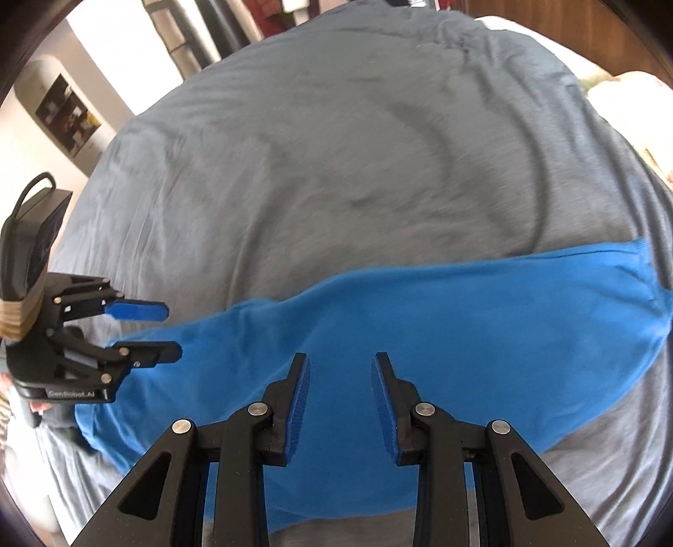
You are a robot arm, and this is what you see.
<question>Judge whether the pants @ [421, 328] lies more than 10 centimeters away from the camera.</question>
<answer>Yes</answer>
<question>Judge whether the grey sheet @ [316, 168] lies more than 15 centimeters away from the camera.</question>
<answer>Yes</answer>
<question>Judge whether the spot at [204, 280] lies more than 10 centimeters away from the camera.</question>
<answer>Yes</answer>
<question>Judge whether the spot at [382, 467] lies more than 30 centimeters away from the camera.</question>
<answer>No</answer>
<question>Judge whether the spot at [485, 369] lies more than 20 centimeters away from the camera.</question>
<answer>No</answer>
<question>Judge whether the spot at [508, 352] lies more than 5 centimeters away from the camera.</question>
<answer>Yes</answer>
<question>From the pants @ [421, 328], how far is the grey sheet @ [316, 168], in centimeters?</question>
<answer>Taking depth into account, the pants @ [421, 328] and the grey sheet @ [316, 168] are 18.8 centimeters apart.</answer>
<question>What's the depth of the spot at [384, 381] in this frame, in centimeters?</question>
<answer>The spot at [384, 381] lies at roughly 9.7 centimeters from the camera.</answer>
